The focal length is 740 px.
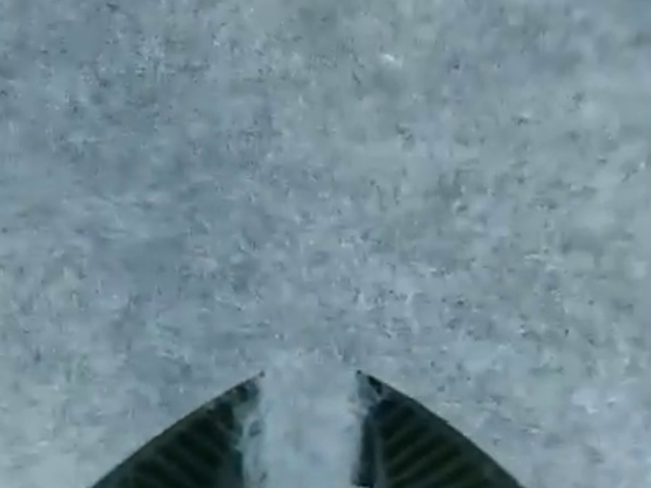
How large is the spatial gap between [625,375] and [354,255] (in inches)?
2.88

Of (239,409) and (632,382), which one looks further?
(632,382)

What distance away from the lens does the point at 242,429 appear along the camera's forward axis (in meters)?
0.120

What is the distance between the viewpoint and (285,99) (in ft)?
0.648

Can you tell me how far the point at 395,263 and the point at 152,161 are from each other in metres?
0.074

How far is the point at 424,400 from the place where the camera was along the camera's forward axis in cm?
19.6

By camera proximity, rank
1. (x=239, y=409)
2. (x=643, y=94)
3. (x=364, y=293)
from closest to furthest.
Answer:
1. (x=239, y=409)
2. (x=643, y=94)
3. (x=364, y=293)

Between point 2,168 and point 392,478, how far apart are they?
16.5 cm

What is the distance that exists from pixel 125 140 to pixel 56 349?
67 mm

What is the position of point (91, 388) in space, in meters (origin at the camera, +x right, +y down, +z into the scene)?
(-0.071, 0.044, 0.220)

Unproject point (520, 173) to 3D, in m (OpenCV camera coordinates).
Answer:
(0.048, -0.017, 0.185)

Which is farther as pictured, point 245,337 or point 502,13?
point 245,337

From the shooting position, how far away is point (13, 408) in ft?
0.746

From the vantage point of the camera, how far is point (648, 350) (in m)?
0.181

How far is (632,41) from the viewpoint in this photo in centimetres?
17.6

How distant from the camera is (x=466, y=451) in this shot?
11.0 cm

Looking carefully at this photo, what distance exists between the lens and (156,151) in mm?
208

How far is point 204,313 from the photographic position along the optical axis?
0.209m

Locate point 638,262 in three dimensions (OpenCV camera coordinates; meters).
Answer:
(0.075, 0.004, 0.180)

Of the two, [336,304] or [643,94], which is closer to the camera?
[643,94]

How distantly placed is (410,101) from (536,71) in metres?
0.031

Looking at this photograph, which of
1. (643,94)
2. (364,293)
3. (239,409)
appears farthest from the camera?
(364,293)

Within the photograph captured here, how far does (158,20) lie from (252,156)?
1.76 inches
